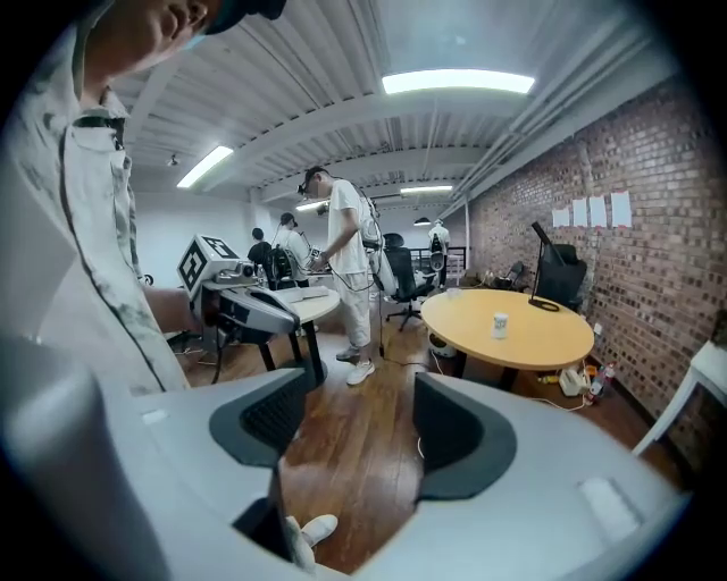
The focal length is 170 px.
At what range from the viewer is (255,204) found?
393.8cm

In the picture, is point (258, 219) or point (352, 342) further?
point (258, 219)

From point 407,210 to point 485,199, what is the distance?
2520 mm

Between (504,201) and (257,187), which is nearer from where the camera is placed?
(504,201)

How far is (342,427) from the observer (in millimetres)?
987

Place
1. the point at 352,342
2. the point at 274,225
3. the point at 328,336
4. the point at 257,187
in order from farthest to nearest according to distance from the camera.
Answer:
the point at 274,225, the point at 257,187, the point at 328,336, the point at 352,342

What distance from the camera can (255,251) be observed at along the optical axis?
2610 mm

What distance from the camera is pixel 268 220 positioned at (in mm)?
4438

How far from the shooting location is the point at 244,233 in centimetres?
398.3

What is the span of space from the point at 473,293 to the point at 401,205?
4.909m

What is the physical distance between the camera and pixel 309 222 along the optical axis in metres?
5.304

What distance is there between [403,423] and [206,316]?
1.285m

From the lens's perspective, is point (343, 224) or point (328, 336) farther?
point (328, 336)

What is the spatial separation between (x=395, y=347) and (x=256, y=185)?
497.9 centimetres

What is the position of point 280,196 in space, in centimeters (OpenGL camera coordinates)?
(-214.7, 239.2, -393.3)

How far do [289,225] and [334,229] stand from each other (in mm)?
1565

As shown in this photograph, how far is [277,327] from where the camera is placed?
191 millimetres

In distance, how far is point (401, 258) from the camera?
6.614 ft

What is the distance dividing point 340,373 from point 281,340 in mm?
1079

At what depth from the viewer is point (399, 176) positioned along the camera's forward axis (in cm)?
405.2

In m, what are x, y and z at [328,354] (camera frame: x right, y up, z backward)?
(-0.377, -0.751, -1.848)

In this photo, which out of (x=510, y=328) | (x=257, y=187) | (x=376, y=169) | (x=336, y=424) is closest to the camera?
(x=510, y=328)

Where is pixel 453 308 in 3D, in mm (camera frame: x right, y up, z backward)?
(562, -122, -979)
